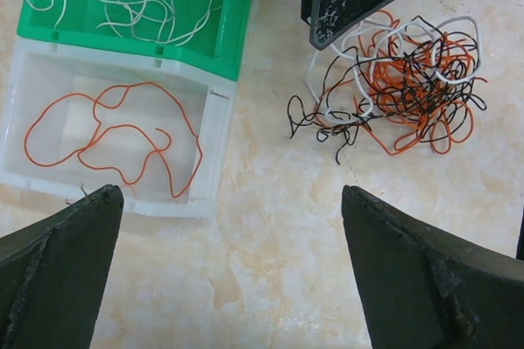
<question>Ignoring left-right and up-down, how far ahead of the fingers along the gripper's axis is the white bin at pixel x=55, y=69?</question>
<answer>Something like 0.196 m.</answer>
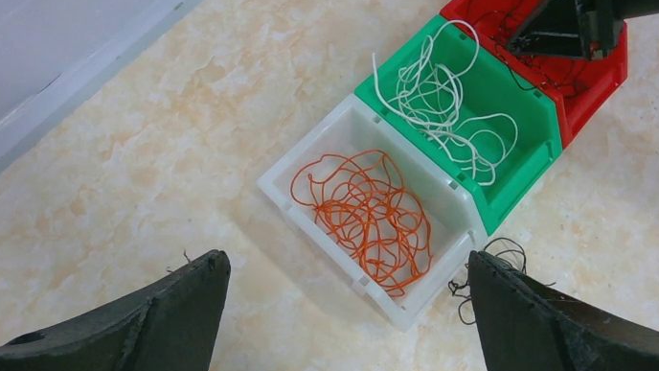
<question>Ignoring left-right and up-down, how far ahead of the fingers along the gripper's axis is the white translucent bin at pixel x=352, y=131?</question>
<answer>Something like 0.234 m.</answer>
